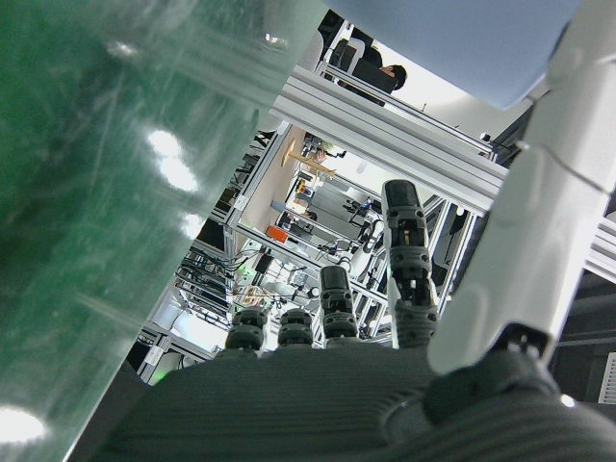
Guess how far the spot at (26,337) is from the lens. Report lengths in millimetres.
Answer: Estimated at 119 millimeters.
Depth check: is the spot at (388,409) in front of the spot at (56,339) from the camera's point of view?
Answer: Yes
closest to cam between the spot at (463,386) and the spot at (77,298)?
Answer: Looks like the spot at (463,386).
